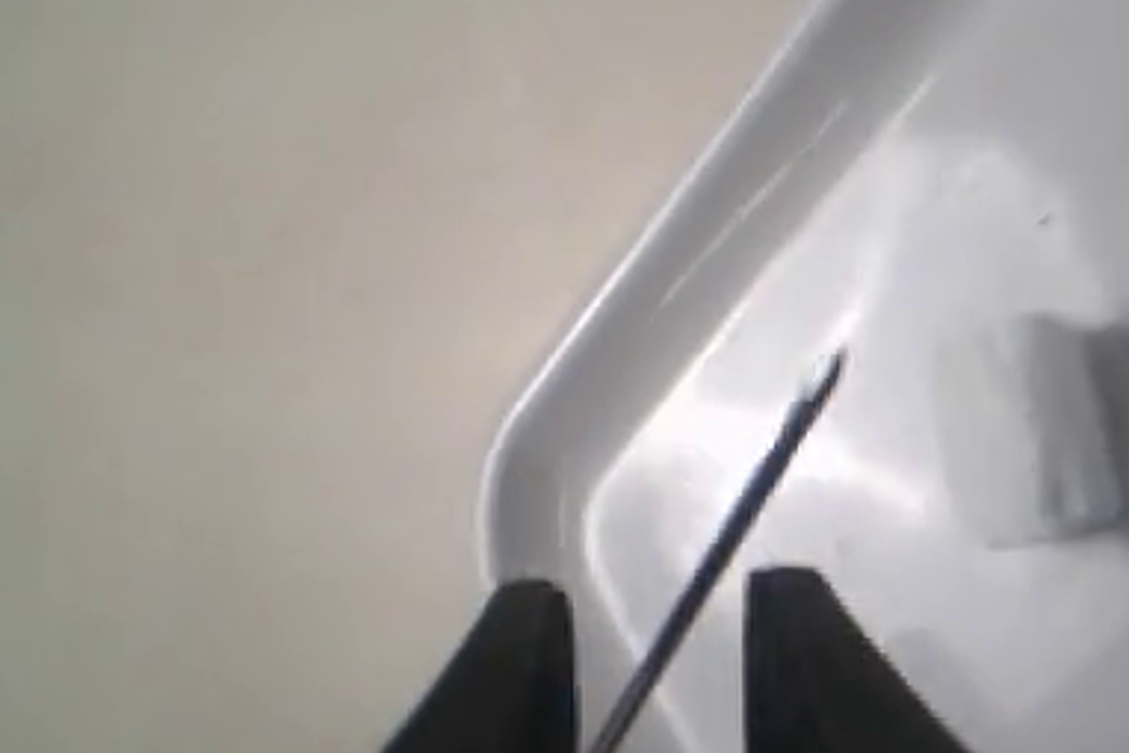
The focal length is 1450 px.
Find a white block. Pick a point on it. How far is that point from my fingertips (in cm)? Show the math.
Where the fingertips would meet: at (662, 702), depth ≈ 12.0 cm
White block: at (1018, 400), depth ≈ 17.7 cm
Forward = object depth − fingertip depth = 17.7 − 12.0 = 5.7 cm
Right of the fingertips ≈ 4.4 cm
Down from the fingertips ≈ -2.1 cm
Straight-line distance = √(forward² + right² + down²) = √(5.7² + 4.4² + (-2.1)²) = 7.5 cm
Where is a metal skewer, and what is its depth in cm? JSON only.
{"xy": [808, 406], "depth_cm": 21.7}
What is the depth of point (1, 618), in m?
0.422
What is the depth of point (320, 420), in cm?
31.2
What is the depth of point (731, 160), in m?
0.225
